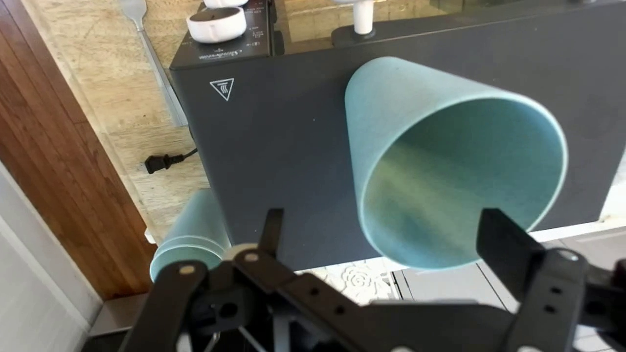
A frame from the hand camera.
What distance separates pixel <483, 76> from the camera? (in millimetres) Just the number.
265

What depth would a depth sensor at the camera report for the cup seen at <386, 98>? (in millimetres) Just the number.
164

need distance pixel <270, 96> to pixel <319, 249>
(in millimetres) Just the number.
156

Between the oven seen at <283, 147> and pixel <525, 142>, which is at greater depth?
oven seen at <283, 147>

